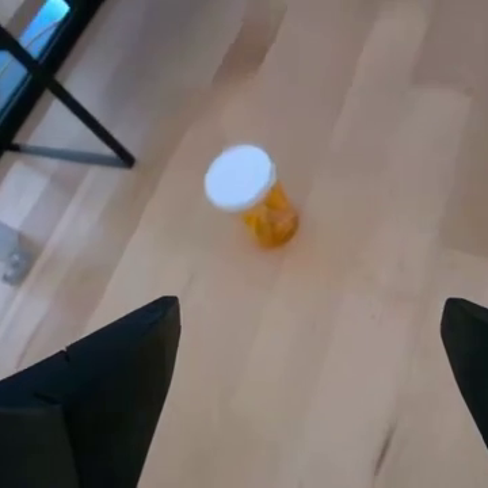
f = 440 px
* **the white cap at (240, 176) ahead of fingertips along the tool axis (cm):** 17.5
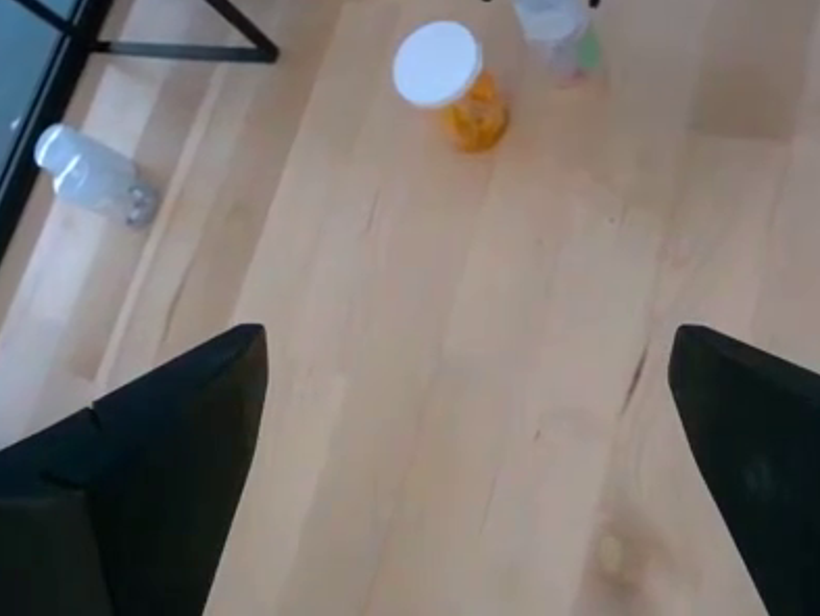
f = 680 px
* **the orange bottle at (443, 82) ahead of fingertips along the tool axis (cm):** 23.9
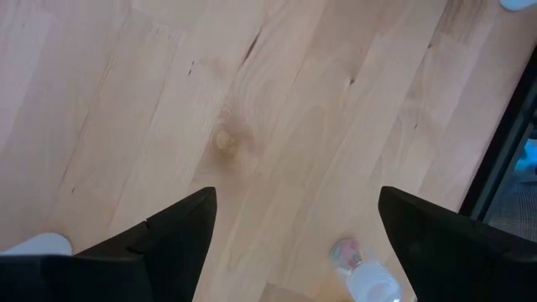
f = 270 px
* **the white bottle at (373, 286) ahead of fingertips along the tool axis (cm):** 4.6
